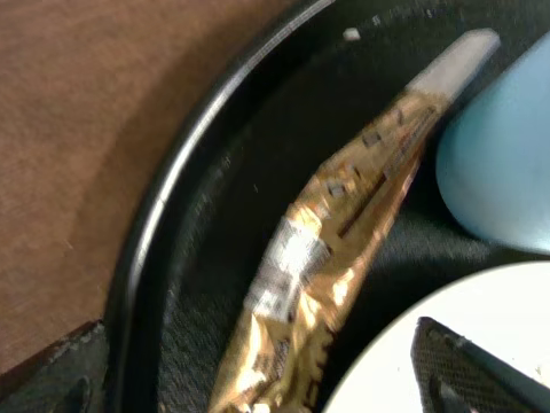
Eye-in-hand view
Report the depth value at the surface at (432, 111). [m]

~0.111 metres.

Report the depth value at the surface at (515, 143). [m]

~0.100 metres.

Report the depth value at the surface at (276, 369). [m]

~0.117 metres.

